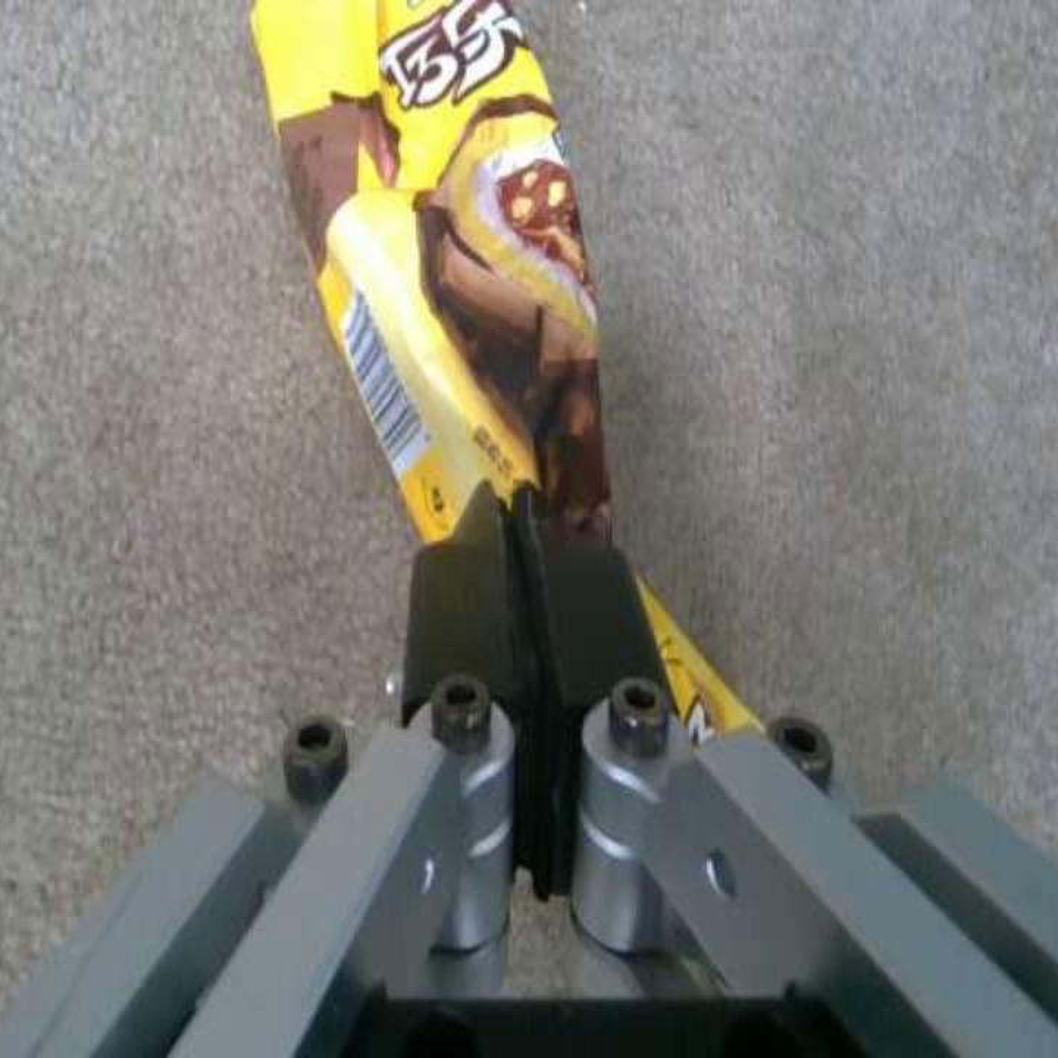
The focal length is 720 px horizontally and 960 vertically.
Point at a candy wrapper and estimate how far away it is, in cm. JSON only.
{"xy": [435, 200], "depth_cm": 15.9}
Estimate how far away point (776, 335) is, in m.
0.214
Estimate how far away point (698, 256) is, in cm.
21.1
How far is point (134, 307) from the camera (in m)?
0.181
